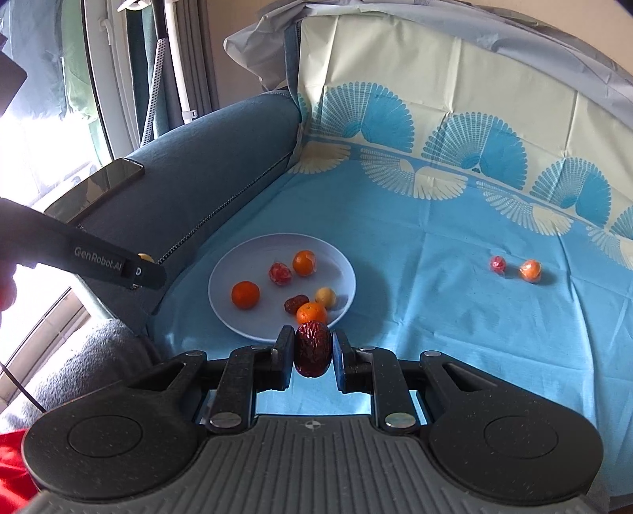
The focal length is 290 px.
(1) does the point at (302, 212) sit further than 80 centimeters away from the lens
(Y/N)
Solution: N
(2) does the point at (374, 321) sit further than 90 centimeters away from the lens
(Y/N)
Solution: N
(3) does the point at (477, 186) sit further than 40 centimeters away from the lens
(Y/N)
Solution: Y
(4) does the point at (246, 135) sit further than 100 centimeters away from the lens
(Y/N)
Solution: N
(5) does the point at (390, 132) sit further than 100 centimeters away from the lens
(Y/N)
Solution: N
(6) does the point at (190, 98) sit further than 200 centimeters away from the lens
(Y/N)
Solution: N
